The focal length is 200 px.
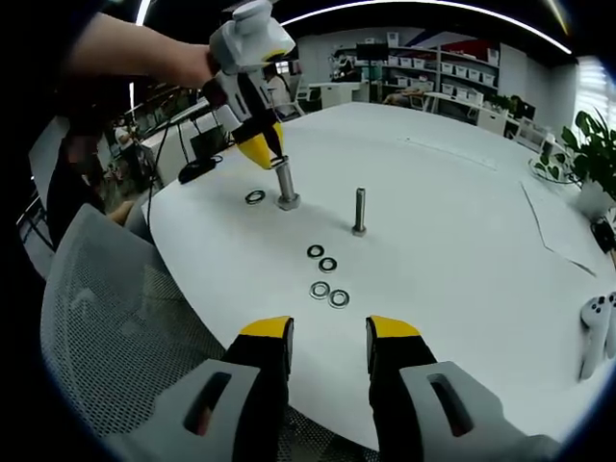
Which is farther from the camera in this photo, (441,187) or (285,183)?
(441,187)

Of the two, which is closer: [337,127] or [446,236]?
[446,236]

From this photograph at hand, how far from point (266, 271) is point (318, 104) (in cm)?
359.1

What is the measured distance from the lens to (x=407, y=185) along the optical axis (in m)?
0.318

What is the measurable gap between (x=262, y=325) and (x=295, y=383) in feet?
0.273

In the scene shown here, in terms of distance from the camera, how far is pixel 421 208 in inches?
10.69

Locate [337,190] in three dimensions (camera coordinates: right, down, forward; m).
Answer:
(0.026, -0.063, 0.323)

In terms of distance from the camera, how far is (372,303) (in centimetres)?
17.9

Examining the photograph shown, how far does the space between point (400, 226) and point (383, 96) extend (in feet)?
14.063

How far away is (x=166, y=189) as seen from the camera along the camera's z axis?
1.432 feet

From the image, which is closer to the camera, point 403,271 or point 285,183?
point 403,271

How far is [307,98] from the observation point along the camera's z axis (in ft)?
9.795

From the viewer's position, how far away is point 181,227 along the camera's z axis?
29.7 centimetres

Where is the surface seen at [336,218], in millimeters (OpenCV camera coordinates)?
(21, -15, 273)

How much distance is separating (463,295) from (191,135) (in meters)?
2.455

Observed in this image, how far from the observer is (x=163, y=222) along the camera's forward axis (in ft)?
1.038

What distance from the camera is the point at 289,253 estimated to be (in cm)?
23.4
